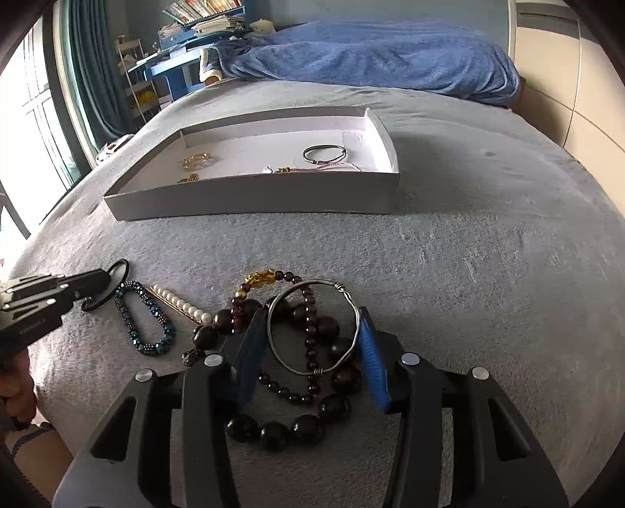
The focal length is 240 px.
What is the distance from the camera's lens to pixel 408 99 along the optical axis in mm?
492

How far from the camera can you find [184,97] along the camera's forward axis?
0.61m

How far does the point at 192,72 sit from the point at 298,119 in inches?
78.58

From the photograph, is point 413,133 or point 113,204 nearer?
point 113,204

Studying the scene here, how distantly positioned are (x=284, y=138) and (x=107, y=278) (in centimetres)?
26.4

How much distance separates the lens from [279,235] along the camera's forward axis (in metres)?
0.17

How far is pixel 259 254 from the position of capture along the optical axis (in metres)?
0.16

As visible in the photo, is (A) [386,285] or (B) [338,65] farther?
(B) [338,65]

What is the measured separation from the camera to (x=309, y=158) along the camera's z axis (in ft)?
0.80

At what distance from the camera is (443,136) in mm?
299

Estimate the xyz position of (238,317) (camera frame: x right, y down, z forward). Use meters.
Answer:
(-0.036, 0.031, 0.116)

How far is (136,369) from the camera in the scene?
103 millimetres

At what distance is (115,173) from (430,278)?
49.6 centimetres

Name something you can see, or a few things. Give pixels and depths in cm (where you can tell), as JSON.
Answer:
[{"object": "pearl pin", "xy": [180, 303], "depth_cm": 13.1}, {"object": "silver ring bangle", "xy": [324, 153]}, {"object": "grey fleece blanket", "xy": [469, 254], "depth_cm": 14.4}, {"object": "blue beaded bracelet", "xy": [145, 321]}, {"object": "grey shallow box", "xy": [254, 195], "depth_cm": 17.3}, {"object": "silver wire bangle", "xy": [313, 328]}]

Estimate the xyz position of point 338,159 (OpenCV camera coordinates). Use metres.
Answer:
(0.030, -0.101, 0.235)

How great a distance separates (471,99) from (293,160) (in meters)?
0.89

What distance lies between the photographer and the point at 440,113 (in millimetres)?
414

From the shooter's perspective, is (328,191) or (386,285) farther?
(328,191)
